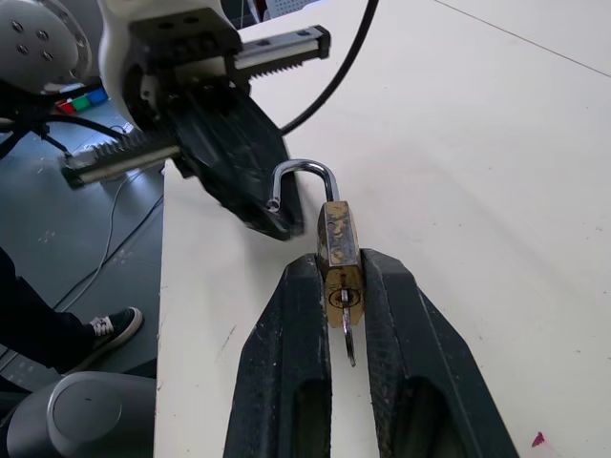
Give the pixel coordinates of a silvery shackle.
column 306, row 164
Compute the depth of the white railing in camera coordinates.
No white railing in view, so I can't say.
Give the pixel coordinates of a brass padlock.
column 341, row 250
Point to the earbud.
No earbud in view, so I can't say.
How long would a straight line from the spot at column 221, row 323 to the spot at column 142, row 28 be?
About 14.6 centimetres
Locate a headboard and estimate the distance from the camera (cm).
I can't see the headboard here.
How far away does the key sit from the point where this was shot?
About 10.3 centimetres
